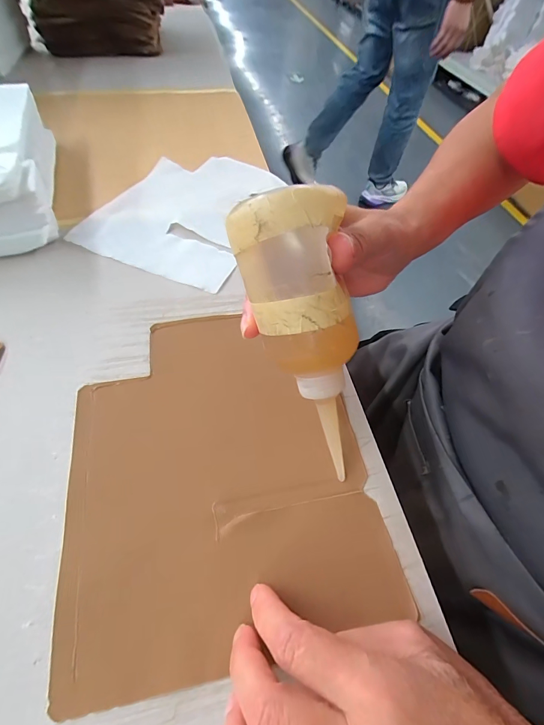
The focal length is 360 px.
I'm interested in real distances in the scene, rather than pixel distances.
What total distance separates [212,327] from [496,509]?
0.847ft

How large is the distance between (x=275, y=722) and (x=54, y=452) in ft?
0.661

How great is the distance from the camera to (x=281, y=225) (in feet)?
0.539

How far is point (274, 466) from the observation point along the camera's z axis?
0.817 feet

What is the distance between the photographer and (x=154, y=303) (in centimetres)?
33.1

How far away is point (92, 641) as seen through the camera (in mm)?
189

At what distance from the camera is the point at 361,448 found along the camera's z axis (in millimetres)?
260

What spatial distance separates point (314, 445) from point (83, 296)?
248 millimetres

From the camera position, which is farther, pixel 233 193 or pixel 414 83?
pixel 414 83

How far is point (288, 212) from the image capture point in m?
0.162

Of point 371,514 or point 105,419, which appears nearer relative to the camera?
point 371,514

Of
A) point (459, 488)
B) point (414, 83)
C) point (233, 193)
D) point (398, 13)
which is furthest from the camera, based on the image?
point (414, 83)

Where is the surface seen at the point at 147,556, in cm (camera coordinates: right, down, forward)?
(-7.3, 11.4, 21.1)

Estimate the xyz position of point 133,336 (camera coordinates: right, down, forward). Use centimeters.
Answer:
(-11.9, -2.2, 30.9)

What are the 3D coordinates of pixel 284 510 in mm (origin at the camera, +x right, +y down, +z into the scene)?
(8, 96, 233)

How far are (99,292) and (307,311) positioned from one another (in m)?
0.241

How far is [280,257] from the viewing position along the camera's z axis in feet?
0.562

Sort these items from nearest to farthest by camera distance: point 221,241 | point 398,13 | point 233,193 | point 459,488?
point 459,488 → point 221,241 → point 233,193 → point 398,13

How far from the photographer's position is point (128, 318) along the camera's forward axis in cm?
31.9

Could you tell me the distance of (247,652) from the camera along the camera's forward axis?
0.546 ft

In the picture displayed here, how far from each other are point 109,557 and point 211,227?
12.66 inches

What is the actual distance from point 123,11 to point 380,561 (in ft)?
2.908
